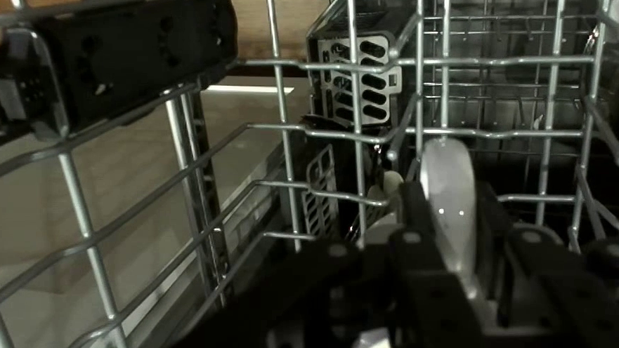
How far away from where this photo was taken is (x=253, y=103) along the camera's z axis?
0.757 metres

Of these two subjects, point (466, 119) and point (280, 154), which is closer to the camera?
point (280, 154)

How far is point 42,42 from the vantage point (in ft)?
0.590

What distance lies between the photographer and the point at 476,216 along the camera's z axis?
15.5 centimetres

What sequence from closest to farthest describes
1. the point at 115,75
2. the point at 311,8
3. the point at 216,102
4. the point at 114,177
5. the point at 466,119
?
the point at 115,75
the point at 114,177
the point at 466,119
the point at 216,102
the point at 311,8

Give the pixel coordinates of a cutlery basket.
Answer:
(365, 81)

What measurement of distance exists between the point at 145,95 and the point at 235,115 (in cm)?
47.2

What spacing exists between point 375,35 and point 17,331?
1.214ft

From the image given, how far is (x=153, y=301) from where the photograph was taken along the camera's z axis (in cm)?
38.3

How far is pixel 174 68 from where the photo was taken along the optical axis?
26.1cm

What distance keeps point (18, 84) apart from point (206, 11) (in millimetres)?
130

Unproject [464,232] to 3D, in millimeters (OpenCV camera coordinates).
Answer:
(46, 17, 150)

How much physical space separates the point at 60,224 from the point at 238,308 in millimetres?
439

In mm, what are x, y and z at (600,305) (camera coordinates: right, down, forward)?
(54, 24, 91)

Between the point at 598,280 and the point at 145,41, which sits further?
the point at 145,41

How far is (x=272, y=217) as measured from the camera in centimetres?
55.5

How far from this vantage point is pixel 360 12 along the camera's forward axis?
23.06 inches

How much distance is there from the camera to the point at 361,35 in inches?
19.03
